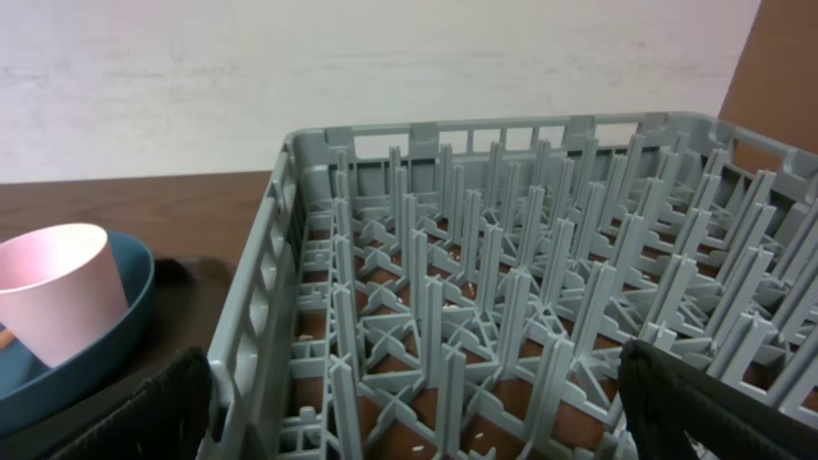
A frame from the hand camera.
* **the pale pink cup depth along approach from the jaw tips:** 140 mm
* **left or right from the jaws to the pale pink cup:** left
